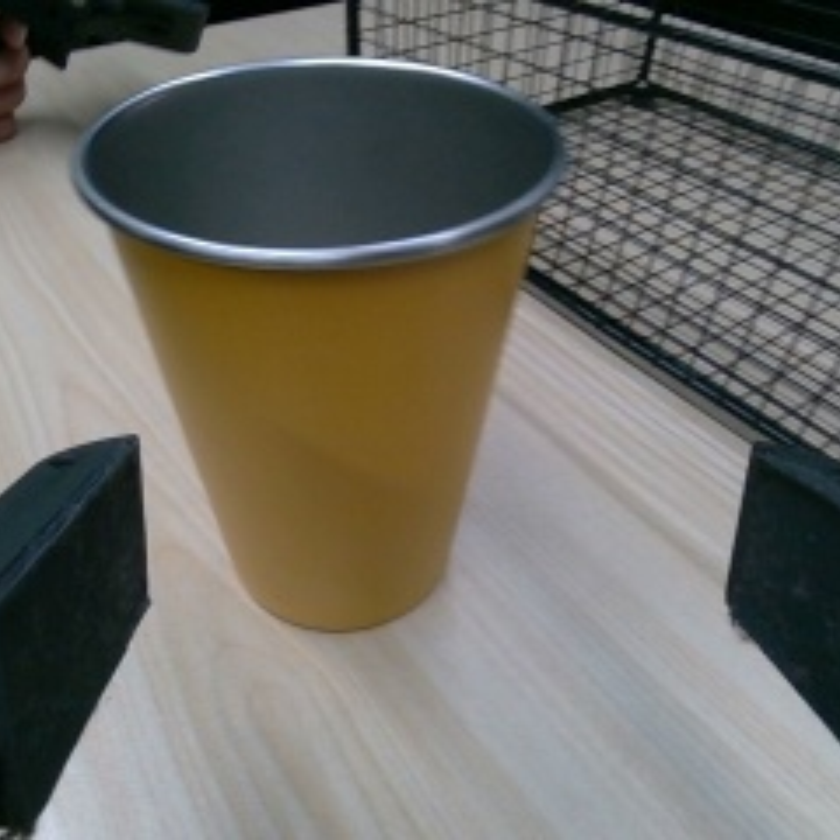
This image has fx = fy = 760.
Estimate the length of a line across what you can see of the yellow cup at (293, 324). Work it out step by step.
True size ~ 6.7 cm
Endpoints: (131, 277), (491, 382)
Size in the image = sqrt((491 - 131)**2 + (382 - 277)**2) = 375 px
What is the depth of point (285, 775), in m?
0.16
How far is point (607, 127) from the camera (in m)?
0.41
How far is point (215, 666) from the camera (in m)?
0.18
